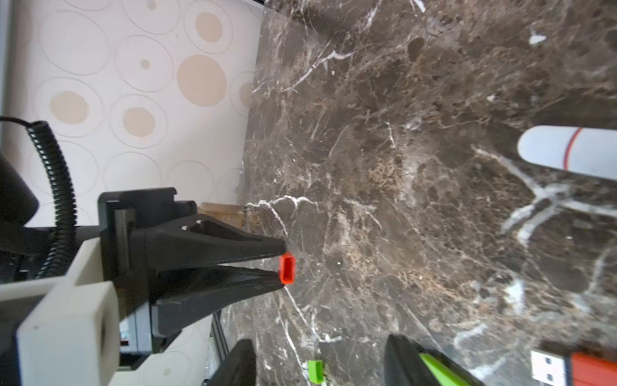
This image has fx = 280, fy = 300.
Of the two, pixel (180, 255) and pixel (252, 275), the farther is pixel (252, 275).
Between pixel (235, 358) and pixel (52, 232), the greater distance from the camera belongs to pixel (52, 232).
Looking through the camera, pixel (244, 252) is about 0.179 meters away.
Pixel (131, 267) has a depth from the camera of 0.167 meters.
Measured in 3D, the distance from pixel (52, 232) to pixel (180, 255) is 0.096 meters.
